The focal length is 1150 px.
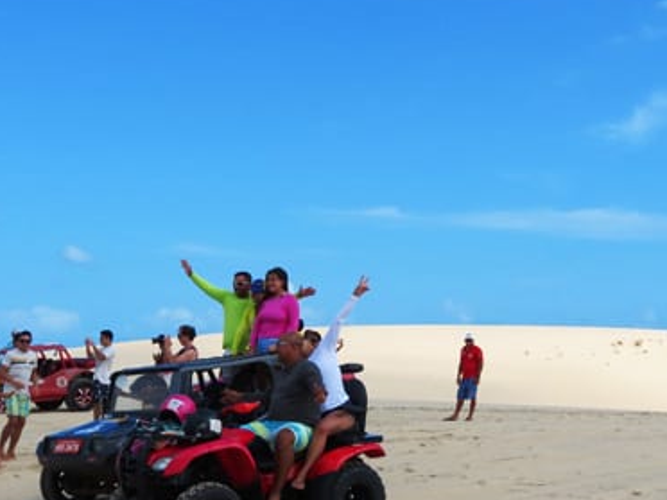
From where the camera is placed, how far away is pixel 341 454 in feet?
27.8

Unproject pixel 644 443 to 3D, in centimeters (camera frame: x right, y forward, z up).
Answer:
(430, 1564, -268)

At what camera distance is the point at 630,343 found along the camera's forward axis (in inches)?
1744

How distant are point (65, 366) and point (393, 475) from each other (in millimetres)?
14811

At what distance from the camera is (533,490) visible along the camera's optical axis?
10896 mm

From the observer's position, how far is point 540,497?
1035 centimetres

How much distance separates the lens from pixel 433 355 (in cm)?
4178

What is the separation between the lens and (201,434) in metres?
7.76

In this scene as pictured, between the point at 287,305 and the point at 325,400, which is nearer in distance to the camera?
the point at 325,400

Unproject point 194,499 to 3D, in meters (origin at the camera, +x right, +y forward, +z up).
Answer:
(-0.89, 7.47, -1.61)

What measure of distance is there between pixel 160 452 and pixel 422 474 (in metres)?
5.55

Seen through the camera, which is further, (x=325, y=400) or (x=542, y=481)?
(x=542, y=481)

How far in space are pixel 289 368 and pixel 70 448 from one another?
276cm

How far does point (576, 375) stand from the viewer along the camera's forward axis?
3660 cm

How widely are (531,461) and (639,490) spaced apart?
296 cm

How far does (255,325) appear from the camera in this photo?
1061cm

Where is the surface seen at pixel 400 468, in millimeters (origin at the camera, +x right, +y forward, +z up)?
(778, 13241, -2533)

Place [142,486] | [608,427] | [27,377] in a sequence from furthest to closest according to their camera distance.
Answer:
[608,427] → [27,377] → [142,486]

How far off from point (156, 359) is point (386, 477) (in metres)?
4.20

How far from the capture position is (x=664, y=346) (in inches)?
1715

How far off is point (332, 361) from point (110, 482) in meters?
2.85

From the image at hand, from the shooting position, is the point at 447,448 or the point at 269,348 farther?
the point at 447,448

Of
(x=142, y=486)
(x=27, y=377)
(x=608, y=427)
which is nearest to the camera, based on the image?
(x=142, y=486)
